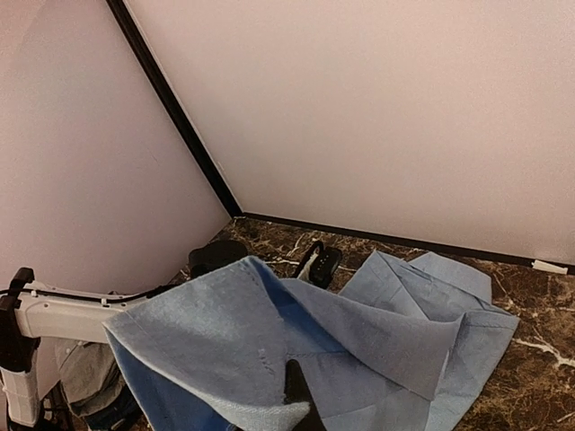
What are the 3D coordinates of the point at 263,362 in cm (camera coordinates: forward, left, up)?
(8.3, 0.5, -4.3)

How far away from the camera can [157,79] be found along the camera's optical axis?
0.711 metres

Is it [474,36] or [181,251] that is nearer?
[474,36]

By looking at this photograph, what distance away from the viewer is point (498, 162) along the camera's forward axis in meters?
0.350

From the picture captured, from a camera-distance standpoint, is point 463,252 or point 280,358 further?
point 463,252

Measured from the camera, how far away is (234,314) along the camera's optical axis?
0.318 ft

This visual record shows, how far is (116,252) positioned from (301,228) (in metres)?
0.472

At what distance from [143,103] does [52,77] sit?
0.254m

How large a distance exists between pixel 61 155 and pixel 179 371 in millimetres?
729

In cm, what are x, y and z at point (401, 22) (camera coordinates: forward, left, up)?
(31.7, -15.5, 24.5)

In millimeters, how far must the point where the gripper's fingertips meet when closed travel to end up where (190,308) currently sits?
37

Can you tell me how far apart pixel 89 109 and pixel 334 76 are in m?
0.578

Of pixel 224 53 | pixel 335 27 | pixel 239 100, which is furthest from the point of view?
pixel 239 100

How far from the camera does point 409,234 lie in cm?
55.4

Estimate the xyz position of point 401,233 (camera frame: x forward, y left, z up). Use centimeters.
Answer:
(56.5, -23.6, -3.3)

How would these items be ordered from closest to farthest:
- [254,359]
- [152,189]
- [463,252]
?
[254,359], [463,252], [152,189]

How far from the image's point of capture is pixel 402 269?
46.5 centimetres

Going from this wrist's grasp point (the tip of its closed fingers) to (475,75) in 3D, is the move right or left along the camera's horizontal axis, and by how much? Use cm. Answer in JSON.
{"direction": "right", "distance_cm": 24.3}

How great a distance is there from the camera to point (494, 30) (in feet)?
0.811

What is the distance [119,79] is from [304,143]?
0.506 m

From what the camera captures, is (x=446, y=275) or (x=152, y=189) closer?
(x=446, y=275)

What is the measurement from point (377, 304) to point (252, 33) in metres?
0.495

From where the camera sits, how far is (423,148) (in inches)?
16.58

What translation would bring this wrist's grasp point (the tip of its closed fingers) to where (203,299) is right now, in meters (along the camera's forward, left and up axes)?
(0.005, 0.026, 0.024)

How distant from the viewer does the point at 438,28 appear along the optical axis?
29.1cm

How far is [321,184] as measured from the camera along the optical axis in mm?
626

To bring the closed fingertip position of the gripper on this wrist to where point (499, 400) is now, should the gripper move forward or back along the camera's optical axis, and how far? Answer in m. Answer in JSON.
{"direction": "forward", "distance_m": 0.162}
